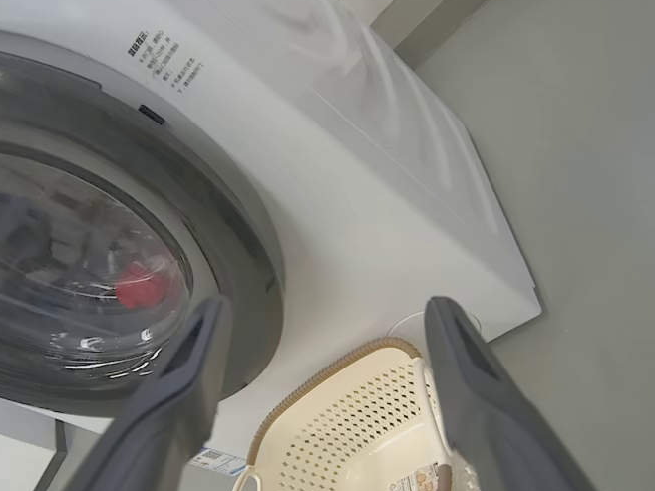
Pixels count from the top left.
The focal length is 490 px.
Find the distance between pixel (x=289, y=245) and the camera.
17.7 inches.
Estimate the camera's range to pixel (x=481, y=222).
21.2 inches.
What's the depth of pixel (x=310, y=75) in this frame?
16.2 inches.
What is the distance between the camera and pixel (x=641, y=70)?
24.6 inches.
Which is farther from the spot the photo was taken from, pixel (x=628, y=174) or pixel (x=210, y=274)?
Pixel (x=628, y=174).
depth of pixel (x=299, y=378)
23.8 inches.
Please compute the straight-line distance between pixel (x=641, y=70) and pixel (x=628, y=174).
6.7 inches.
